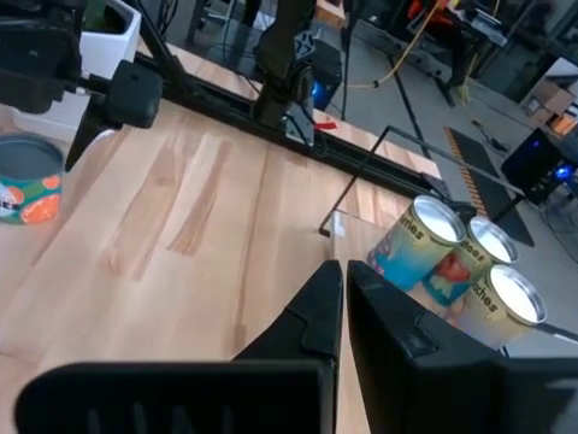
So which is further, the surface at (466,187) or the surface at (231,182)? surface at (466,187)
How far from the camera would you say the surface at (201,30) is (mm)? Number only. 2429
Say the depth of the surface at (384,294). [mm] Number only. 82
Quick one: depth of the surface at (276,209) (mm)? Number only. 544
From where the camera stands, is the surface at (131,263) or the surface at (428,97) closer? surface at (131,263)
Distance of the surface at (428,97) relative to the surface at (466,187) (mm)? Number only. 1646
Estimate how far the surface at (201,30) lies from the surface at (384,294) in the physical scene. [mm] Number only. 2675
